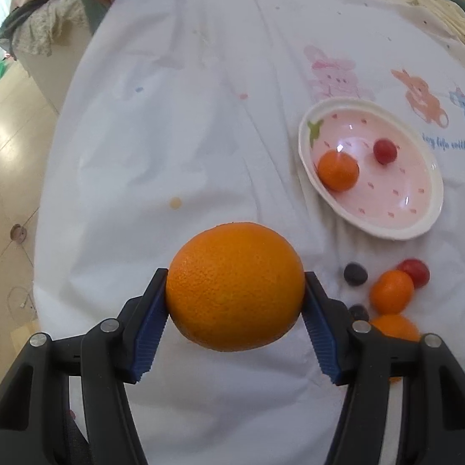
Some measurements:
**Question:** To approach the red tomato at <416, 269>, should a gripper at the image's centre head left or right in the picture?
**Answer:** right

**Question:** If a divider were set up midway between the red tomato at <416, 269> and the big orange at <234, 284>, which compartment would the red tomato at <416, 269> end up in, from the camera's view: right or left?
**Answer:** right

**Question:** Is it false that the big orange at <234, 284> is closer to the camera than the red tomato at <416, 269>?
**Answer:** no

